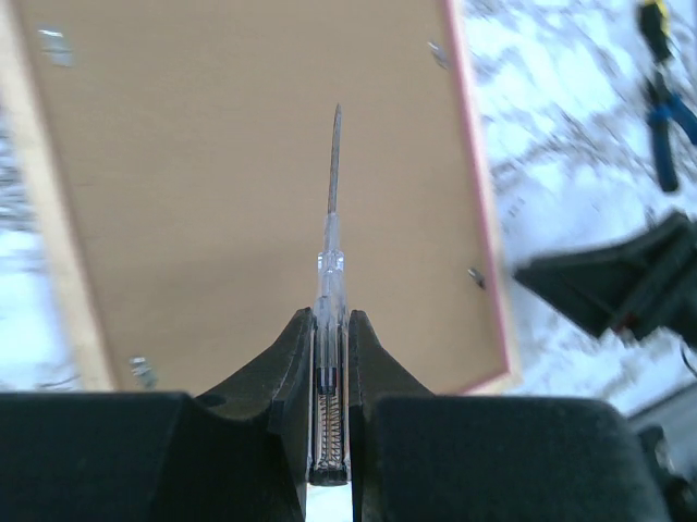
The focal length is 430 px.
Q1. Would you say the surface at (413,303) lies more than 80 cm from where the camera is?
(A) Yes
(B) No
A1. B

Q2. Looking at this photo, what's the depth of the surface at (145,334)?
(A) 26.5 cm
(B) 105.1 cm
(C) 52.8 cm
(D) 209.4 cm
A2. A

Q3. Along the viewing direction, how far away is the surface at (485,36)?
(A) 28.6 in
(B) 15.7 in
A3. B

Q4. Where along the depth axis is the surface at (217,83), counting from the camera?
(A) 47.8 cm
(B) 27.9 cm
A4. B

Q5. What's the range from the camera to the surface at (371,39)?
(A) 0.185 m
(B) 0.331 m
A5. B

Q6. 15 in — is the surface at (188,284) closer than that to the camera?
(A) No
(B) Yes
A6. B

